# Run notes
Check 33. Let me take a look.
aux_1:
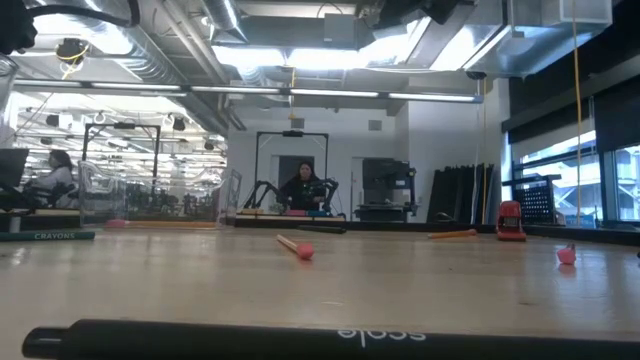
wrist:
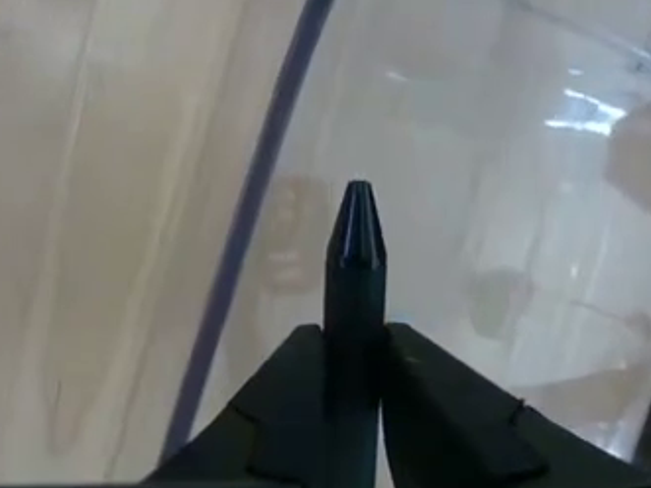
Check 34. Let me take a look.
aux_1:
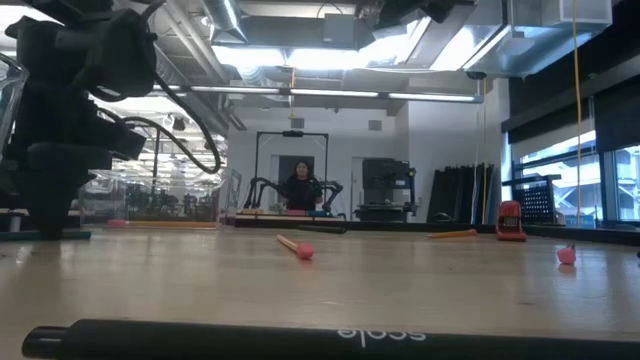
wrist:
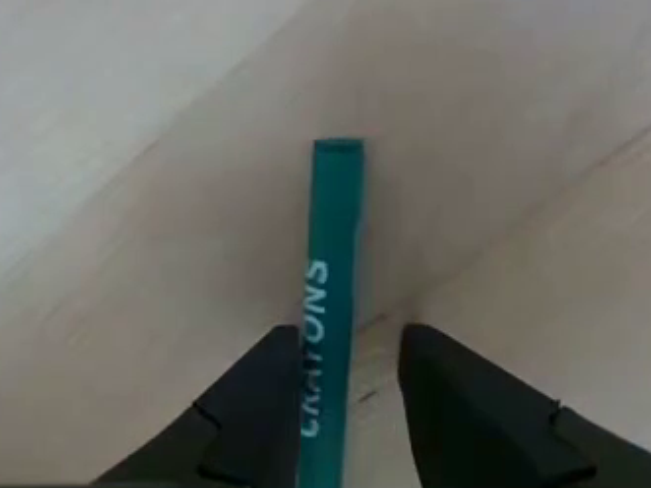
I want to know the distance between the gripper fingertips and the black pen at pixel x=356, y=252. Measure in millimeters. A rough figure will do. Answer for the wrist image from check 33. Approx. 21 millimetres.
